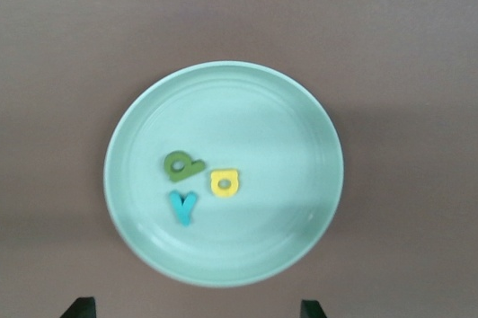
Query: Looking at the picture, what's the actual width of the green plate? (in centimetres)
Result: 19.8 centimeters
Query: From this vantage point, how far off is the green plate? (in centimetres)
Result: 29.2 centimeters
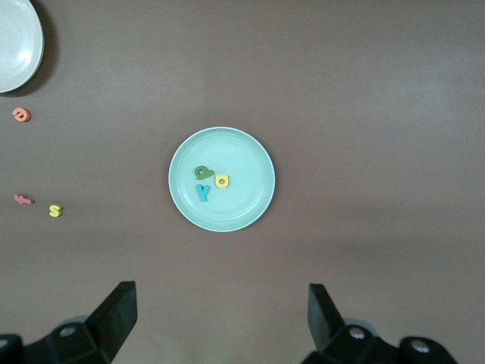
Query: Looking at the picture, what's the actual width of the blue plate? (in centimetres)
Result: 19.9 centimeters
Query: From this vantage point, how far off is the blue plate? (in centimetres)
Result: 55.7 centimeters
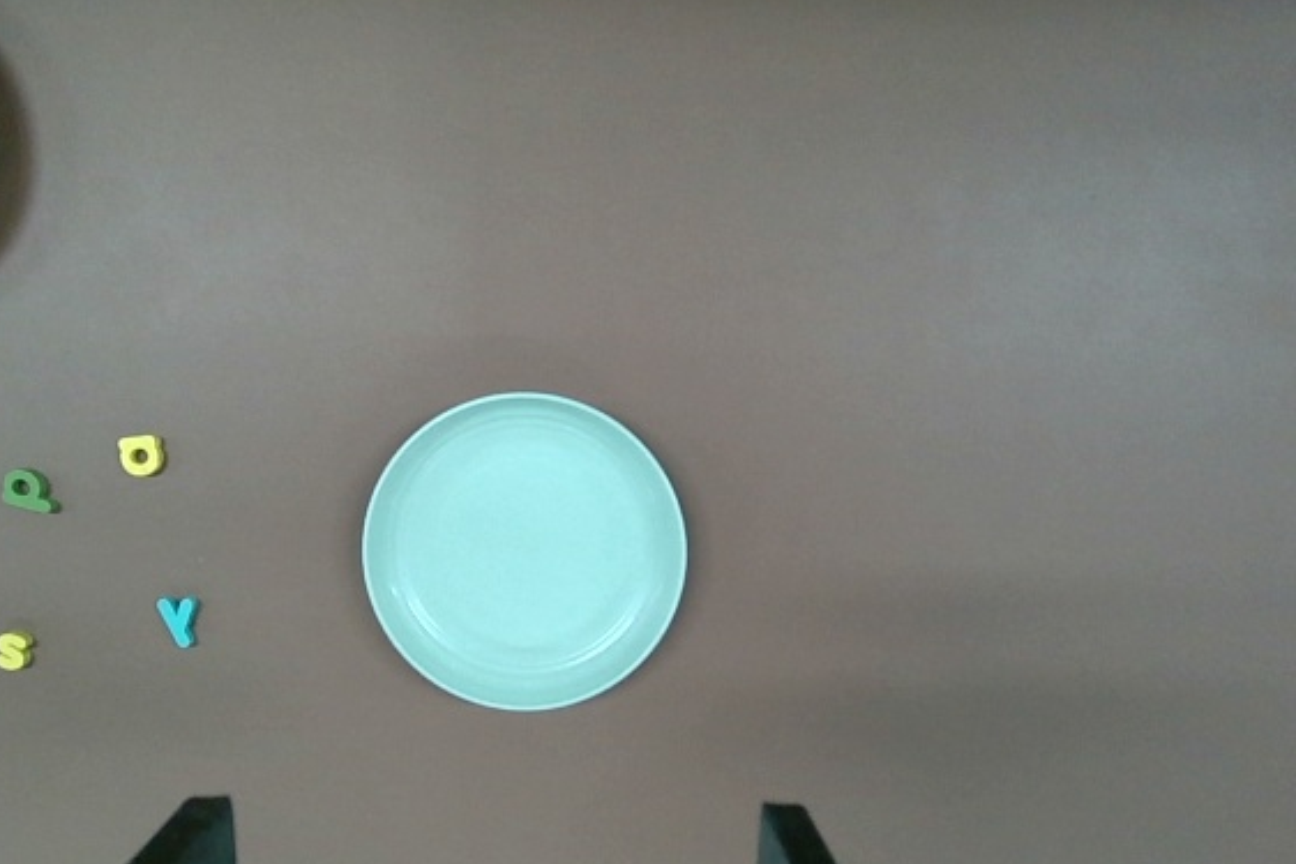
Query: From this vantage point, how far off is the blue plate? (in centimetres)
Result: 56.7 centimeters
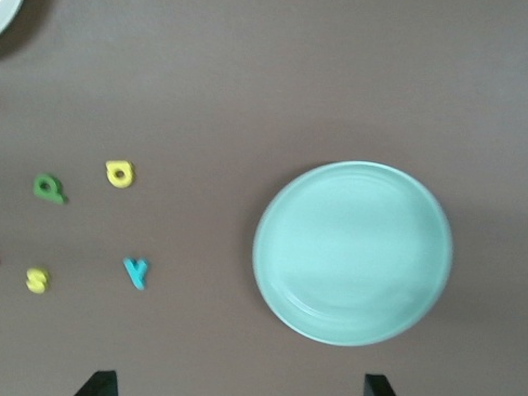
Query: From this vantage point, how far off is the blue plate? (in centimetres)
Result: 44.6 centimeters
